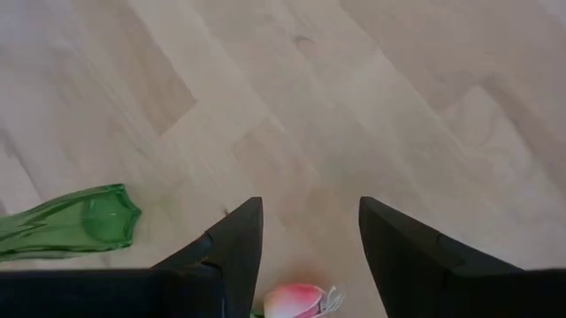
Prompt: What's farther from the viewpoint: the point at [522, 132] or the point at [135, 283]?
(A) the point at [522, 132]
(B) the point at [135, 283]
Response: (A) the point at [522, 132]

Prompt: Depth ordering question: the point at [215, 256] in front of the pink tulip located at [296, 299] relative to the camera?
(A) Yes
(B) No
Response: (A) Yes

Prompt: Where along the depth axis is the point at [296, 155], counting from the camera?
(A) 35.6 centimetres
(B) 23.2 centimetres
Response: (B) 23.2 centimetres

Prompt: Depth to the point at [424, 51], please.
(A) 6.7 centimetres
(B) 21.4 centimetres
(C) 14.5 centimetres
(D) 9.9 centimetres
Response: (B) 21.4 centimetres

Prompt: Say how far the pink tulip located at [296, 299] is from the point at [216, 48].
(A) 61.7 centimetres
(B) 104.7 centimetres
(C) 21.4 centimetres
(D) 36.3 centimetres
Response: (C) 21.4 centimetres

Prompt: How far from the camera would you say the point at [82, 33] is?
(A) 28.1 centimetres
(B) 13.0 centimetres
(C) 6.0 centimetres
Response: (A) 28.1 centimetres

